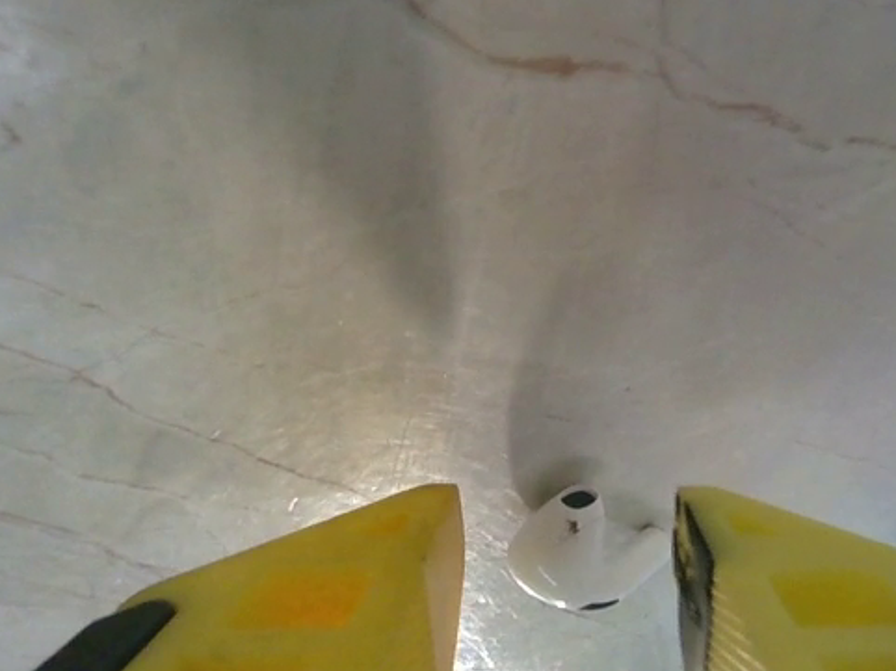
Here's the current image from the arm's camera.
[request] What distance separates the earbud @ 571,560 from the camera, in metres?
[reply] 0.102 m
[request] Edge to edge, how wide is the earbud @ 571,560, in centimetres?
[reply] 1.4 cm
